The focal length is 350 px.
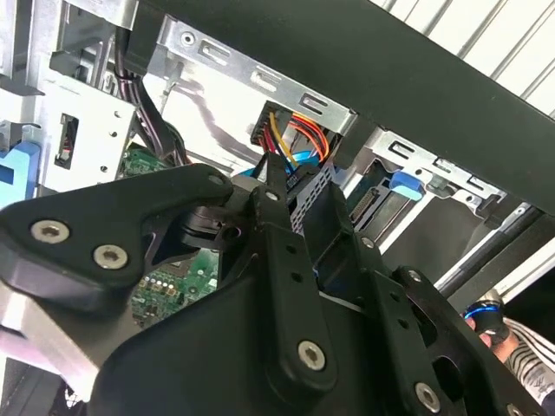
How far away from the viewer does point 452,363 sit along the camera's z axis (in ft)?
0.308

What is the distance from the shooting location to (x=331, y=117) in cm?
14.7

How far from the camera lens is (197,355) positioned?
61 millimetres

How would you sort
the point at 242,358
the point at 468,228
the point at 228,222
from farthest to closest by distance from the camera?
the point at 468,228 → the point at 228,222 → the point at 242,358

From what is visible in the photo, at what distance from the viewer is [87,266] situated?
63 millimetres

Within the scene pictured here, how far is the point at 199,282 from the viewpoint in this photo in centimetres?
41.5

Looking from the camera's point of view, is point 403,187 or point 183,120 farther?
point 183,120

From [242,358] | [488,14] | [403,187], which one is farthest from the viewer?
[488,14]

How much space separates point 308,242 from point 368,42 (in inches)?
3.14

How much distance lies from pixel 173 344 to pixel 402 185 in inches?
5.64

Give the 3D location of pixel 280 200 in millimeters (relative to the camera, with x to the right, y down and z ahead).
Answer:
(2, -2, 119)

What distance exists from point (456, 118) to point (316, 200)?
2.68 inches

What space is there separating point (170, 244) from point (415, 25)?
286 millimetres

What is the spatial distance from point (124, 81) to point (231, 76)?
64 mm

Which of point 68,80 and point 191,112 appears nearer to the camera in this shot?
point 68,80

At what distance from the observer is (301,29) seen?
125 mm

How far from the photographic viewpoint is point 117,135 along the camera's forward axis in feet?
0.511

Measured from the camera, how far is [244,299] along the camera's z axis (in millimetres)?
77

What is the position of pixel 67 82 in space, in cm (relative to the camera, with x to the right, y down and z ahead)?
(-8.7, -5.2, 14.3)

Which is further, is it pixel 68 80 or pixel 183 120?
pixel 183 120

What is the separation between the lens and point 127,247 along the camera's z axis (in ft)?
0.232

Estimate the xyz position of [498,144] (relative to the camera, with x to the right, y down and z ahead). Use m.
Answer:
(0.098, -0.027, 0.151)

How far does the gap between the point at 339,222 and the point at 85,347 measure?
0.094 meters
